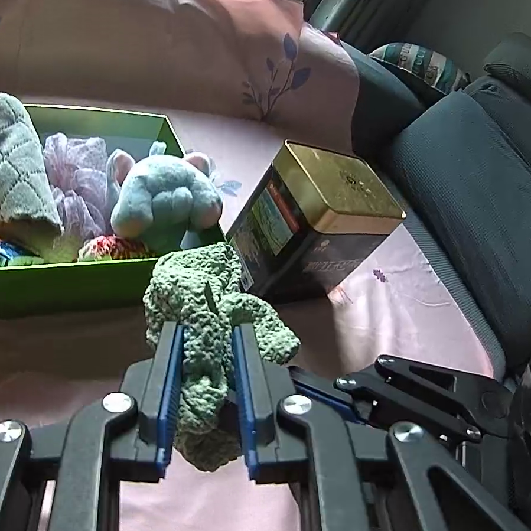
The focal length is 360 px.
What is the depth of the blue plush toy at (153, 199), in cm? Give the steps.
Actual size ~ 9.0 cm
Edge pixels: (107, 209), (214, 186)
Size in the image = sqrt((214 - 107)**2 + (209 - 186)**2) = 109 px
Depth = focal length * actual size / size in the image = 360 * 9.0 / 109 = 29.7 cm
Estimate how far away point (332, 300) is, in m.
0.429
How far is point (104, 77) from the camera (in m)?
0.526
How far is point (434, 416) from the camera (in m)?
0.113
